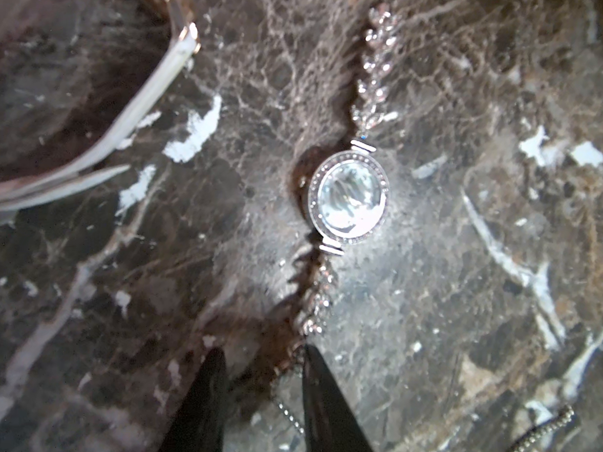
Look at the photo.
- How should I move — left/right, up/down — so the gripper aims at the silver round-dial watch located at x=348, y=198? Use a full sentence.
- Move 1.1 inches right and 1.4 inches up to align with the silver round-dial watch located at x=348, y=198.
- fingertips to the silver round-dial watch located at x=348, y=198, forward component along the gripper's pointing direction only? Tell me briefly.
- 1.1 inches more.
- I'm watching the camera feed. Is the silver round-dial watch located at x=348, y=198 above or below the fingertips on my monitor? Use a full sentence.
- In the frame, the silver round-dial watch located at x=348, y=198 is above the fingertips.
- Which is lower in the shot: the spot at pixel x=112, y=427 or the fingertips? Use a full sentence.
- In the shot, the spot at pixel x=112, y=427 appears lower than the fingertips.
